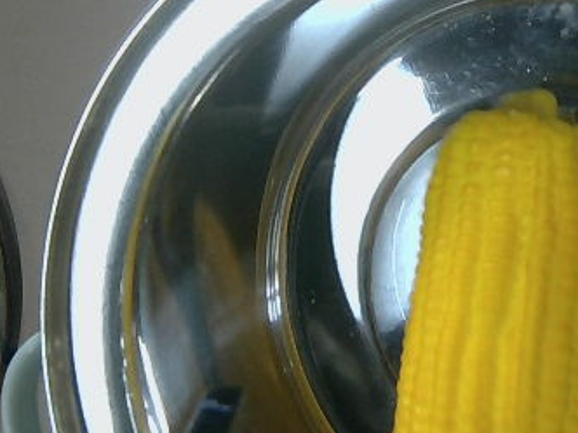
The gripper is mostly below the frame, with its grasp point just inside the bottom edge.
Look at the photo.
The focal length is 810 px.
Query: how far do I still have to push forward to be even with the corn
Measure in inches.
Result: 1.1 in.
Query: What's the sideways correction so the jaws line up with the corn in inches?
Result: 0.8 in to the right.
